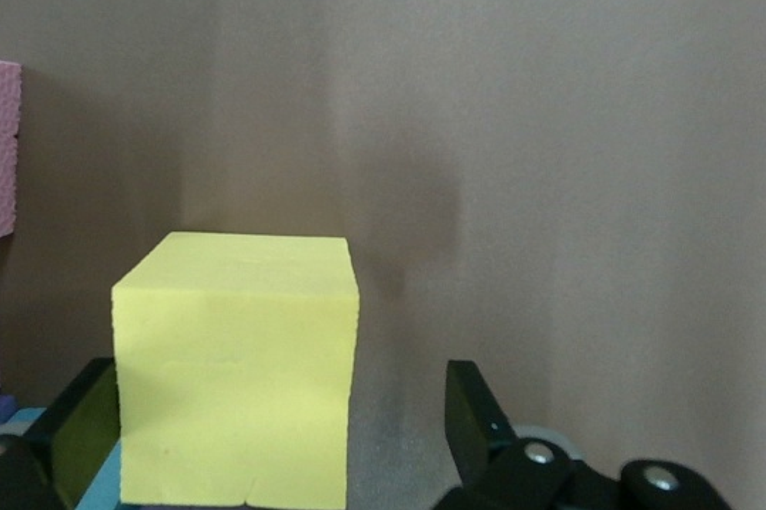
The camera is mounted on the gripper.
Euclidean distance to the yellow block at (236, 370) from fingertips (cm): 3.0
